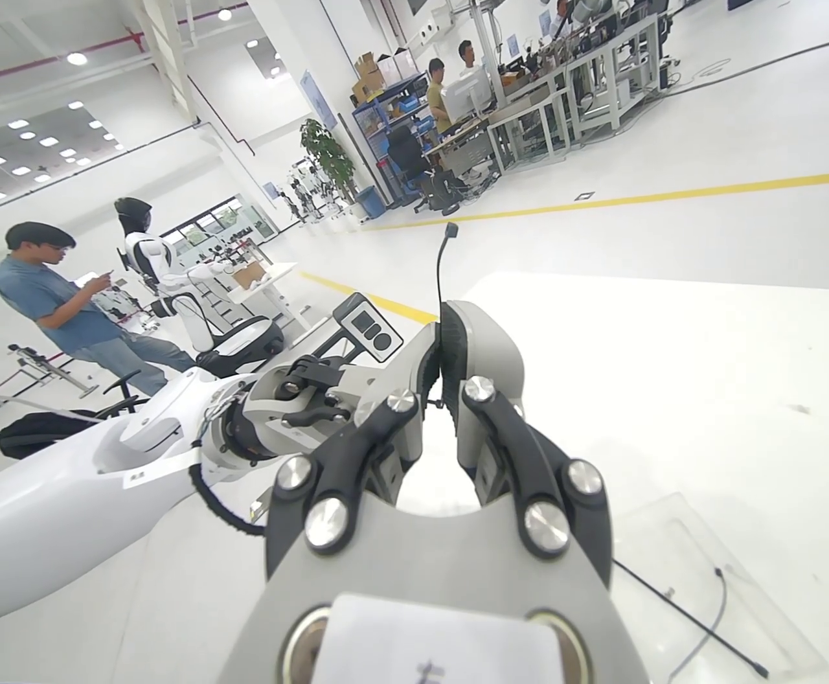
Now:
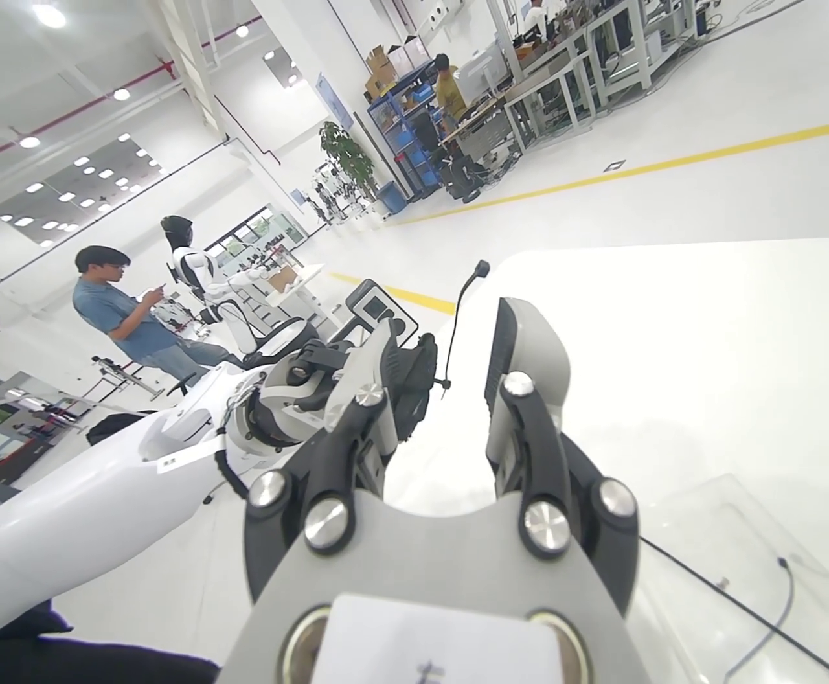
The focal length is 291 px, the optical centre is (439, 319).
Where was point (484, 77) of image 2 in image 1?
[470, 98]
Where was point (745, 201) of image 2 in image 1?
[693, 241]
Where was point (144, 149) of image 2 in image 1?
[98, 121]
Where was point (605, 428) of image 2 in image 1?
[572, 447]
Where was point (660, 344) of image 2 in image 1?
[622, 371]
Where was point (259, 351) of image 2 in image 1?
[215, 350]
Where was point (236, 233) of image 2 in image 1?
[198, 221]
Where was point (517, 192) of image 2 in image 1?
[495, 210]
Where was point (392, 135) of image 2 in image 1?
[376, 141]
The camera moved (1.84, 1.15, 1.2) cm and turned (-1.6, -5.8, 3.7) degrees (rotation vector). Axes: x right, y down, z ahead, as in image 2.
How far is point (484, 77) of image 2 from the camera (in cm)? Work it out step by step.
Match in image 1: (470, 98)
Lens distortion: small
Without the rotation = (470, 98) rotated by (1.6, 5.8, -3.7) degrees = (486, 79)
Parallax in x = 486 − 484 = 2 px, too small to triangulate
Depth ≈ 361.0 cm
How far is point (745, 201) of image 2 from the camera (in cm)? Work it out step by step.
Match in image 1: (693, 241)
Lens distortion: small
Without the rotation = (693, 241) rotated by (1.6, 5.8, -3.7) degrees = (746, 205)
Parallax in y = 205 − 201 = 4 px, too small to triangulate
Depth ≈ 132.0 cm
